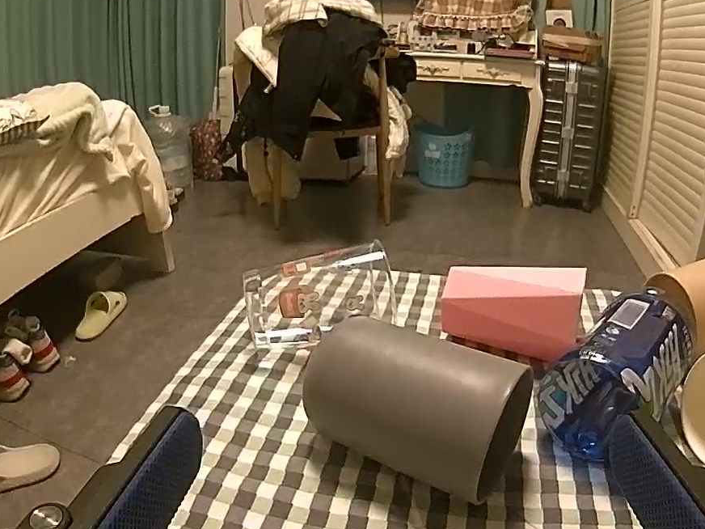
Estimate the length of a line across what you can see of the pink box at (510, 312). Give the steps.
Real size ≈ 9.4 cm
Edge pixels: (440, 311), (578, 314)
Size in the image = √((578 - 440)² + (314 - 311)²) = 138 px
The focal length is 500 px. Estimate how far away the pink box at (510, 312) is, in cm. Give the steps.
Depth = focal length × real size / size in the image = 500 × 9.4 / 138 = 34.1 cm
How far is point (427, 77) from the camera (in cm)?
218.4
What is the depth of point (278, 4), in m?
1.487
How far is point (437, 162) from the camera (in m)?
2.533
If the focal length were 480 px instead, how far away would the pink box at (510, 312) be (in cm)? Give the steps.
Depth = focal length × real size / size in the image = 480 × 9.4 / 138 = 32.7 cm
